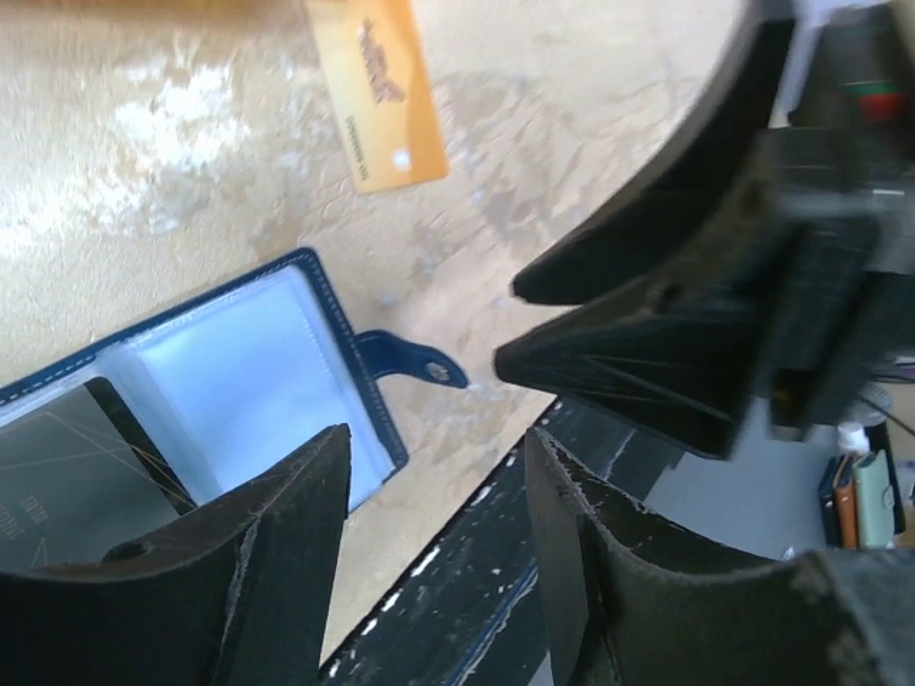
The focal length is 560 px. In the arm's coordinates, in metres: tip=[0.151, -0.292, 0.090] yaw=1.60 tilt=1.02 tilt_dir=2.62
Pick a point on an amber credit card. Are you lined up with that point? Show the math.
Amber credit card: at (366, 39)
Where the gripper would land if lowered straight down: (307, 408)
Error right in the picture ~ 0.032 m
Error up in the picture ~ 0.150 m
Picture right, in the arm's axes = (cos(yaw), sin(yaw)) = (cos(1.60), sin(1.60)) = (-0.029, 1.000)
Picture up, in the arm's axes = (-sin(yaw), cos(yaw)) = (-1.000, -0.029)
Move = error right * picture right + error up * picture up = 0.032 * (-0.029, 1.000) + 0.150 * (-1.000, -0.029) = (-0.151, 0.028) m
Goal = tip + move = (0.151, -0.292) + (-0.151, 0.028) = (0.000, -0.264) m
Distance to move = sqrt((-0.151)**2 + 0.028**2) = 0.154 m
Lined up (within 0.02 m)? 0.154 >= 0.02, so no
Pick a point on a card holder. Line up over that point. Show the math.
Card holder: at (236, 375)
Where the gripper would land if lowered straight down: (307, 408)
Error right in the picture ~ -0.026 m
Error up in the picture ~ 0.013 m
Picture right, in the arm's axes = (cos(yaw), sin(yaw)) = (cos(1.60), sin(1.60)) = (-0.029, 1.000)
Picture up, in the arm's axes = (-sin(yaw), cos(yaw)) = (-1.000, -0.029)
Move = error right * picture right + error up * picture up = -0.026 * (-0.029, 1.000) + 0.013 * (-1.000, -0.029) = (-0.012, -0.026) m
Goal = tip + move = (0.151, -0.292) + (-0.012, -0.026) = (0.139, -0.318) m
Distance to move = sqrt((-0.012)**2 + (-0.026)**2) = 0.029 m
Lined up already (within 0.02 m)? 0.029 >= 0.02, so no
